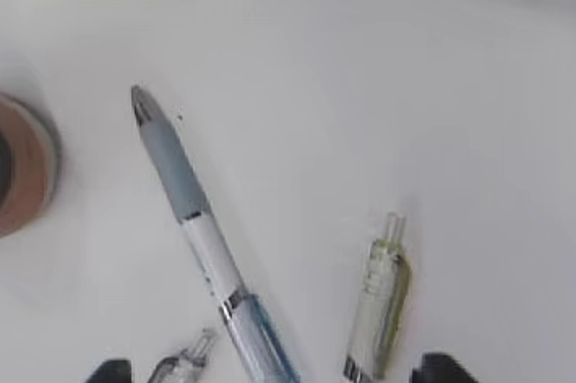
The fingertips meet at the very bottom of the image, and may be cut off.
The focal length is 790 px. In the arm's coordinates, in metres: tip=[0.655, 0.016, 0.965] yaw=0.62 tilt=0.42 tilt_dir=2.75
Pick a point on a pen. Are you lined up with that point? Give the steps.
Pen: pixel (270, 372)
Going straight down, the gripper lands at: (369, 248)
Gap right in the picture ≈ -0.035 m
Gap up in the picture ≈ -0.045 m
Picture right, in the arm's axes = (cos(yaw), sin(yaw)) = (cos(0.62), sin(0.62)) = (0.814, 0.581)
Picture up, in the arm's axes = (-sin(yaw), cos(yaw)) = (-0.581, 0.814)
Move = gap right × picture right + gap up × picture up = -0.035 × (0.814, 0.581) + (-0.045) × (-0.581, 0.814) = (-0.002, -0.057) m
Target = tip + move = (0.655, 0.016) + (-0.002, -0.057) = (0.653, -0.041) m
Length of the move = √((-0.002)² + (-0.057)²) = 0.057 m
Lined up (within 0.02 m)? 0.057 ≥ 0.02, so no
